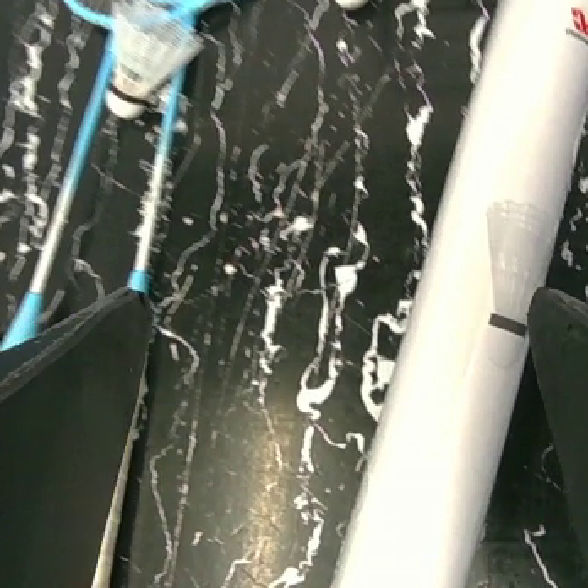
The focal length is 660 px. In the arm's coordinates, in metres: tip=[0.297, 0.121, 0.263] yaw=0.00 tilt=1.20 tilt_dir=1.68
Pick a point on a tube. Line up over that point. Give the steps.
Tube: pixel (477, 318)
Going straight down, the gripper lands at: (452, 379)
Offset right in the picture ≈ 0.014 m
Offset up in the picture ≈ 0.029 m
Picture right, in the arm's axes = (cos(yaw), sin(yaw)) = (cos(0.00), sin(0.00)) = (1.000, 0.000)
Picture up, in the arm's axes = (-sin(yaw), cos(yaw)) = (0.000, 1.000)
Move = offset right * picture right + offset up * picture up = 0.014 * (1.000, 0.000) + 0.029 * (0.000, 1.000) = (0.014, 0.029) m
Goal = tip + move = (0.297, 0.121) + (0.014, 0.029) = (0.311, 0.150) m
Distance to move = sqrt(0.014^2 + 0.029^2) = 0.032 m
Lined up before moving (within 0.02 m)? 0.032 >= 0.02, so no
